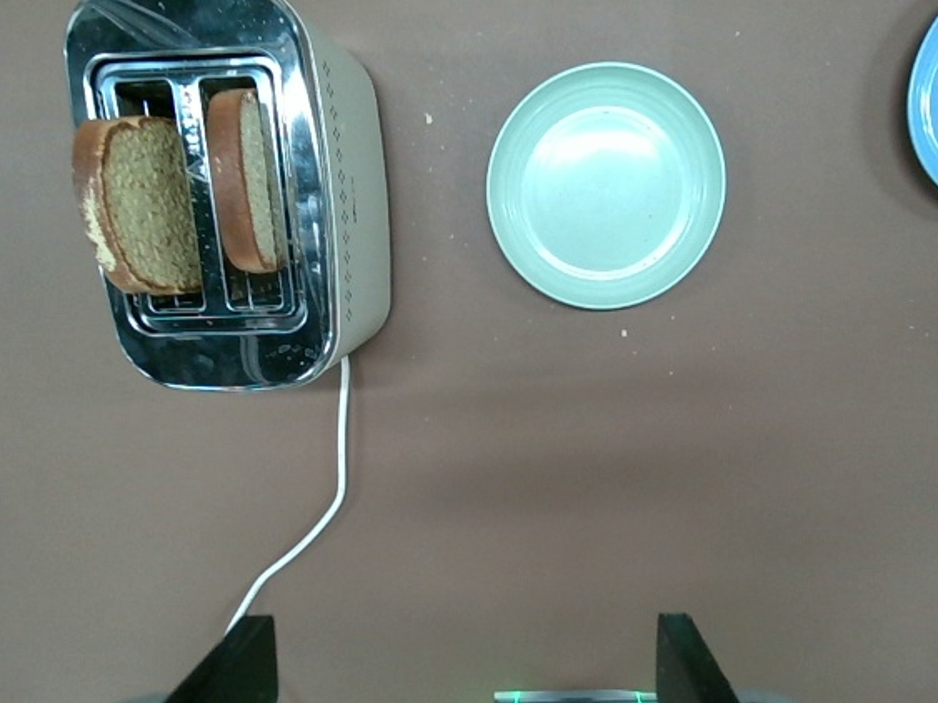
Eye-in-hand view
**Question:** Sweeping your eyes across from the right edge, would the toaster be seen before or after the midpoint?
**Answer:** after

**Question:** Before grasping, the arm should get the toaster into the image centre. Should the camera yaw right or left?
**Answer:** left

